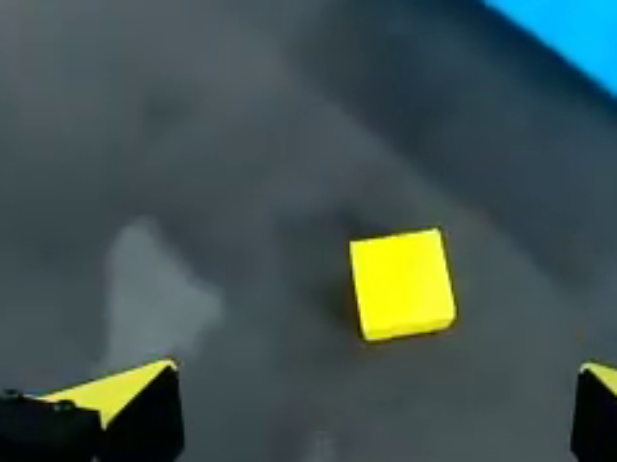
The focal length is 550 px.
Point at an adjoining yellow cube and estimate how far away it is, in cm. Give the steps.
Pixel: (405, 291)
Endpoints: (394, 235), (410, 332)
Span in pixels = sqrt((410 - 394)^2 + (332 - 235)^2) = 98 px
Actual span ≈ 3.2 cm
Distance = focal length * actual span / span in pixels = 550 * 3.2 / 98 = 18.0 cm
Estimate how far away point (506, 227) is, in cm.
21.4
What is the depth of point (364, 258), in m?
0.178
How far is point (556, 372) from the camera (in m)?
0.189
